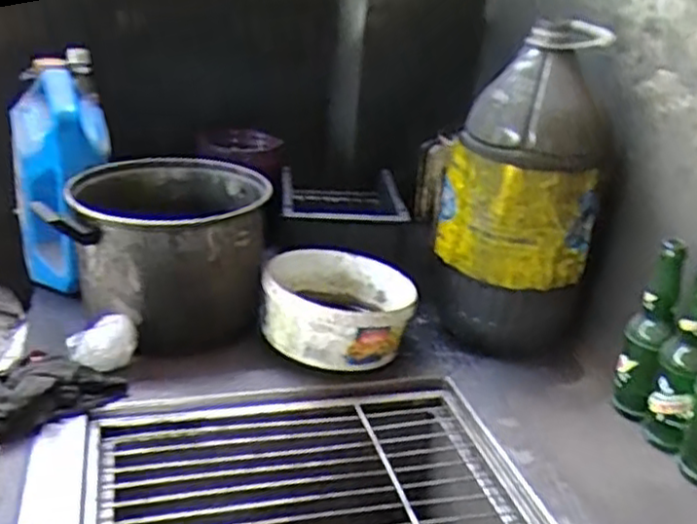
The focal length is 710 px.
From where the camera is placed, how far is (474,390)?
0.890m

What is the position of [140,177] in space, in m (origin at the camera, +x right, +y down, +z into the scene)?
(-0.295, -0.120, 1.011)

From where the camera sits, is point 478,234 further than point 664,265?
Yes

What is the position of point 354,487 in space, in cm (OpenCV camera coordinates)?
(0.7, 23.5, 74.4)

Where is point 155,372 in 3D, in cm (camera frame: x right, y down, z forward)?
(-23.2, 13.3, 85.5)

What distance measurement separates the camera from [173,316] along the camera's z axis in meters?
0.913

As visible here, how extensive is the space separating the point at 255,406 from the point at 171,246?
21.4 centimetres

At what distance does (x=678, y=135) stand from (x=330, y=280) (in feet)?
1.605

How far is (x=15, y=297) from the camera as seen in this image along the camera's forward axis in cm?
134.2

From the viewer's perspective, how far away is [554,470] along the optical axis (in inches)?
30.32

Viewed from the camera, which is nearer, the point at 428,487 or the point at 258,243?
the point at 428,487

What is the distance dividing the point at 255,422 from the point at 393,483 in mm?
175

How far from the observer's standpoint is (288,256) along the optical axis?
3.257 feet

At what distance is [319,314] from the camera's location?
87.3 cm

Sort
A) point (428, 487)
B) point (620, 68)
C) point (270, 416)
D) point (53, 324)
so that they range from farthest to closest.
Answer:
point (53, 324)
point (620, 68)
point (270, 416)
point (428, 487)

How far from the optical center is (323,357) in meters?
0.889

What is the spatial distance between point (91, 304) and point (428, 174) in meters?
0.522

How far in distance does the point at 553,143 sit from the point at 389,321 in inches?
11.38

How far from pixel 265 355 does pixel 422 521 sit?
12.51 inches

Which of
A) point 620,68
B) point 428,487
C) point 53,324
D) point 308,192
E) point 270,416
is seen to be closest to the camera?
point 428,487

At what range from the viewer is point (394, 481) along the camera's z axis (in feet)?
2.483

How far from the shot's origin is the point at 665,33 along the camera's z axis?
2.796ft

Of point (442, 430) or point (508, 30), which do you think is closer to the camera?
point (442, 430)
